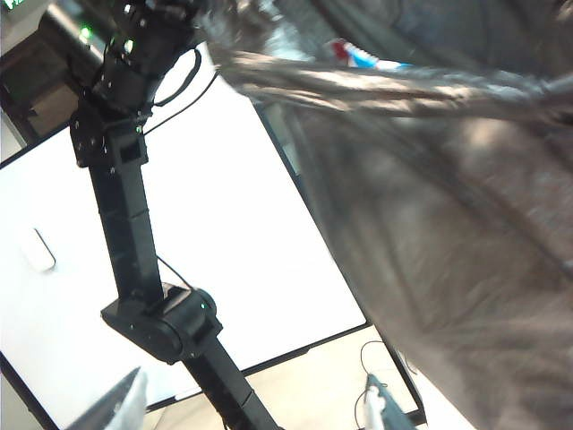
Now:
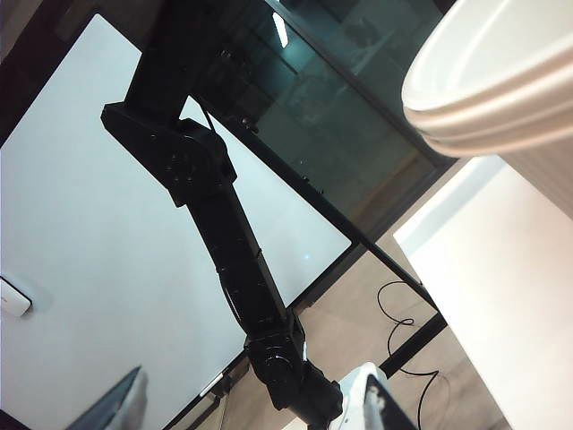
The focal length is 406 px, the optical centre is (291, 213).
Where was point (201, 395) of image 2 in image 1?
[177, 399]
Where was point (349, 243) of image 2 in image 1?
[364, 321]
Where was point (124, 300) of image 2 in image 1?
hidden
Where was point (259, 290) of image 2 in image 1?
moved
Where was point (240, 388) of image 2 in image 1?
hidden
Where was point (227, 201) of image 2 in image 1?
moved
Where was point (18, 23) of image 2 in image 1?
out of view
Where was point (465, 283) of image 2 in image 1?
out of view
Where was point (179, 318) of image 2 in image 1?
hidden
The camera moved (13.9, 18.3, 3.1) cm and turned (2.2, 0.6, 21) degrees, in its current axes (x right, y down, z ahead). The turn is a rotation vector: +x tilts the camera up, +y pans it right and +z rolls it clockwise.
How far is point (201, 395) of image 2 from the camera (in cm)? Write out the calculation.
Match in image 1: (177, 399)
Lens distortion: small
With the camera's turn undone = (177, 399) rotated by (-2.2, -0.6, -21) degrees = (249, 449)
Disparity in y = 449 - 395 = 54 px
Pixels from centre = 449 - 213 = 236 px
Depth = (focal length × move down - pixels from centre × move ahead) / disparity = (406 × 18.3 - 236 × 3.1) / 54 = (7429.8 - 731.6) / 54 = 6698.2 / 54 = 124.0 cm
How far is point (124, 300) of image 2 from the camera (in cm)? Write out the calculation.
Match in image 1: hidden, so can't triangulate
Depth by eye ≈ 117.7 cm
